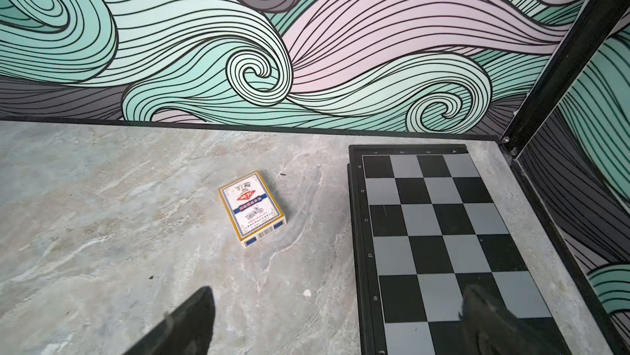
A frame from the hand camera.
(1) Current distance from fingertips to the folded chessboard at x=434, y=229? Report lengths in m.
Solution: The gap is 0.232 meters.
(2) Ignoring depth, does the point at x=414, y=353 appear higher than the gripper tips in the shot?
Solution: No.
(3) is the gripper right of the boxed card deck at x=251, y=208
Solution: Yes.
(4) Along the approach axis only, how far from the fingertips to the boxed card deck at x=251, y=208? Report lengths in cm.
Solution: I'd say 19.7 centimeters.
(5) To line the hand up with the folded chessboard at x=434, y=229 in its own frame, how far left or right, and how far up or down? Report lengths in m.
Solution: The gripper should go 0.115 meters to the right and 0.115 meters down.
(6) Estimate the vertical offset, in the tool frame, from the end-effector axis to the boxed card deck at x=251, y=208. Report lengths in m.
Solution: The gripper's vertical error to the boxed card deck at x=251, y=208, expressed in its own frame, is 0.113 meters down.
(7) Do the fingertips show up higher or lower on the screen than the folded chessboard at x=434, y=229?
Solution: The fingertips are lower in the picture.
